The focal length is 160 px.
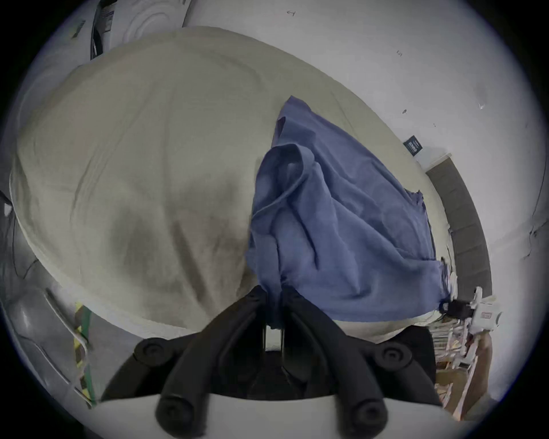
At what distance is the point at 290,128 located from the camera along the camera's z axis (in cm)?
20.3

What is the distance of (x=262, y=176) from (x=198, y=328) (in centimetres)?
14.9

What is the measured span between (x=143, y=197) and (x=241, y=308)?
0.371ft

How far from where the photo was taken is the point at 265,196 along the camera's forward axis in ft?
0.509

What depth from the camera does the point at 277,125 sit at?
0.200m

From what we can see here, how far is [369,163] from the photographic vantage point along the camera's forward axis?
10.80 inches

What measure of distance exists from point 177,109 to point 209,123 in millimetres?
48

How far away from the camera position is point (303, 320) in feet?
0.219

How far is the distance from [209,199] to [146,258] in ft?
0.232

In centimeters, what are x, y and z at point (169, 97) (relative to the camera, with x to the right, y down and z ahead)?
(-13.7, -16.1, 14.1)

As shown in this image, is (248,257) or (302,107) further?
(302,107)

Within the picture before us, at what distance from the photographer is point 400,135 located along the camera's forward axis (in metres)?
0.906

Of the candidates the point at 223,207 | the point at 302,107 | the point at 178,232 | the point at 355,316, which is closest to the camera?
the point at 178,232

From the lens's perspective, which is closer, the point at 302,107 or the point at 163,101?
the point at 163,101

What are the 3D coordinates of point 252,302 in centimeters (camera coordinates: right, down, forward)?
(-1.3, 4.7, 8.4)

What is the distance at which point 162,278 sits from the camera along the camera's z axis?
0.098m

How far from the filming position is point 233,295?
0.121 metres

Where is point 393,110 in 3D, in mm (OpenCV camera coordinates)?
(839, -777, 766)

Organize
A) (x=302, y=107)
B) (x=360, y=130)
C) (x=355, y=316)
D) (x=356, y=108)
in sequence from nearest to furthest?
(x=355, y=316), (x=302, y=107), (x=360, y=130), (x=356, y=108)

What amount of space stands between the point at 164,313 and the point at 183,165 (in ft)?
0.413

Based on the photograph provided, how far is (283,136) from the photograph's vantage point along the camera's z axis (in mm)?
196

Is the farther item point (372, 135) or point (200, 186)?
point (372, 135)

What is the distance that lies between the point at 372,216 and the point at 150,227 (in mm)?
282
